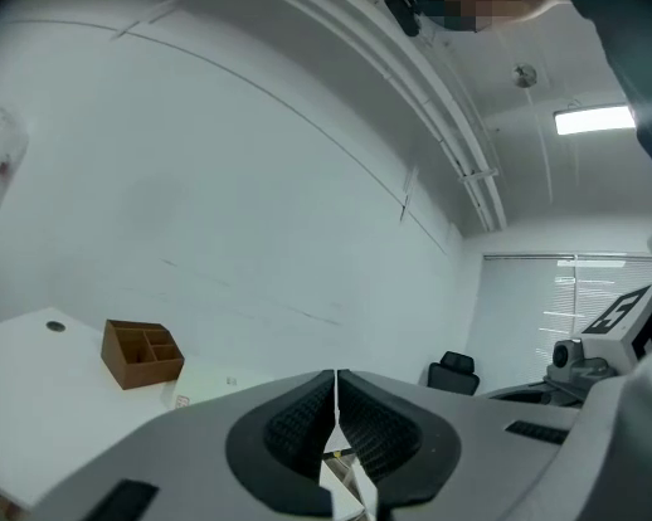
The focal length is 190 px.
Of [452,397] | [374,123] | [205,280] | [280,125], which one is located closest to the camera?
[452,397]

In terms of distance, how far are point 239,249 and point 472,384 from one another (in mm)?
2254

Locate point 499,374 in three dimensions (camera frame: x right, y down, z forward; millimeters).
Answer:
(1753, 1129, 1294)

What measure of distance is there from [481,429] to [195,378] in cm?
62.7

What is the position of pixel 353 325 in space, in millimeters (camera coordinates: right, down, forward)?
(178, 431, 1205)

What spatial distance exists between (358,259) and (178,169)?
1125 mm

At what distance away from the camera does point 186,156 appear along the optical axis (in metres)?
0.747

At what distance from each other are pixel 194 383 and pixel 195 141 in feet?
3.361

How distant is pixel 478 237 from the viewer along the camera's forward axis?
211.3 cm

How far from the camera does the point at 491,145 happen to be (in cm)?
150.1

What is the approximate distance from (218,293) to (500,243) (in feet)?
9.470

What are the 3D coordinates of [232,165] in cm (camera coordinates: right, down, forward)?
(-46.9, -48.1, 86.3)

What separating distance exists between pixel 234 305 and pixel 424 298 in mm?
1630

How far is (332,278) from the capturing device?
1.138 m

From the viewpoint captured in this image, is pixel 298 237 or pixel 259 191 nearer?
pixel 259 191

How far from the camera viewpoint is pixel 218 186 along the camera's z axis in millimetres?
828

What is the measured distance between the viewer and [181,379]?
0.381 metres

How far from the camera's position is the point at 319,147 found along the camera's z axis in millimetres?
1130

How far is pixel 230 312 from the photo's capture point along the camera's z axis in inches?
32.82

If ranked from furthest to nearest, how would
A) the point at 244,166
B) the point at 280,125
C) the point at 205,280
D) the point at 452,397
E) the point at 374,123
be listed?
the point at 374,123
the point at 280,125
the point at 244,166
the point at 205,280
the point at 452,397

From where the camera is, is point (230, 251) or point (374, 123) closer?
point (230, 251)

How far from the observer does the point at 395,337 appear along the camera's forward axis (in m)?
1.431

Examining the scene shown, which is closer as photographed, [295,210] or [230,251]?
[230,251]
